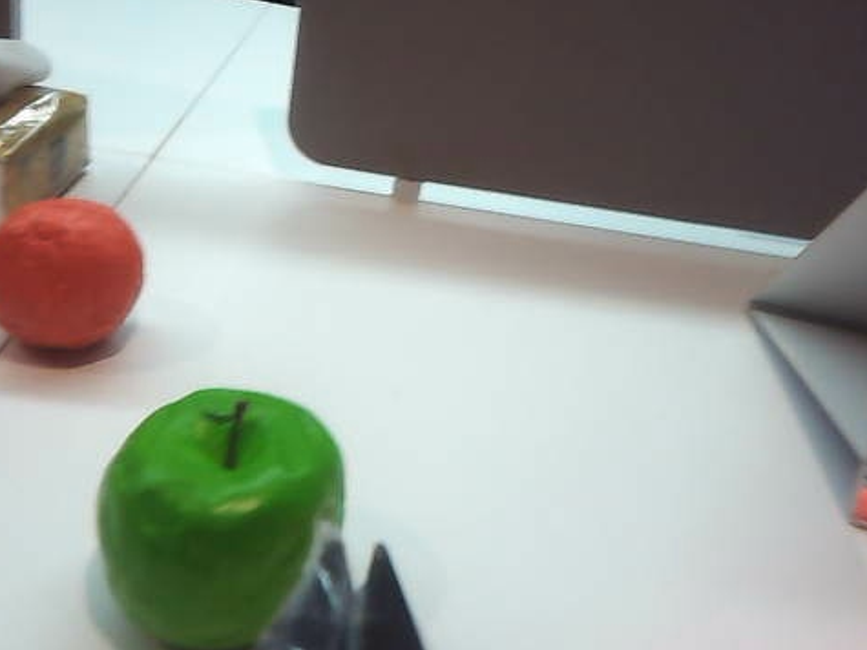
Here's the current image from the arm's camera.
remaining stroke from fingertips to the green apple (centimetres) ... 12.0
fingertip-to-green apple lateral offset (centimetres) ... 5.6 left
